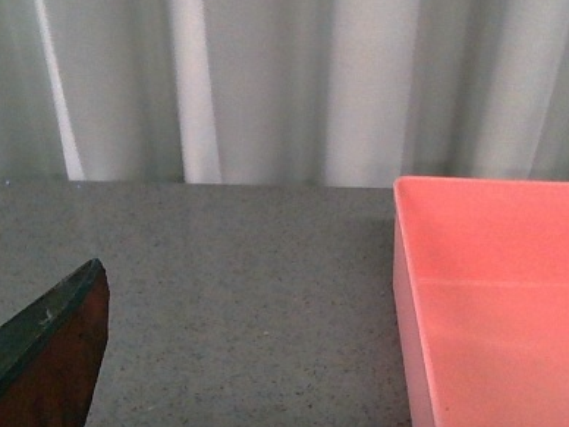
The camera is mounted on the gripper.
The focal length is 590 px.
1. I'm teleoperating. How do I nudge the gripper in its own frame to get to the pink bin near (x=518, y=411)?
Right by 15.2 cm, down by 29.8 cm, forward by 18.7 cm
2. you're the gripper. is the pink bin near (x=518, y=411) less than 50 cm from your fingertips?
Yes
